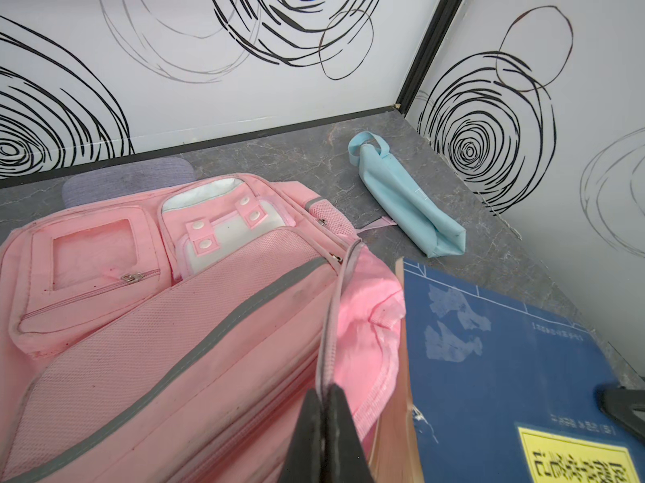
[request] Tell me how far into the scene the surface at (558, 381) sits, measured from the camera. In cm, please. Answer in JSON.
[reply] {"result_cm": 19.3}
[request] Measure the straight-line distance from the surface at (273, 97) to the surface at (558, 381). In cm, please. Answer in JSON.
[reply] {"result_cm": 55.7}
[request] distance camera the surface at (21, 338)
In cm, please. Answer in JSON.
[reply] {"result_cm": 20.9}
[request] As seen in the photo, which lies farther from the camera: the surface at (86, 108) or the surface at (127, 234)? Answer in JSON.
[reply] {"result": "surface at (86, 108)"}
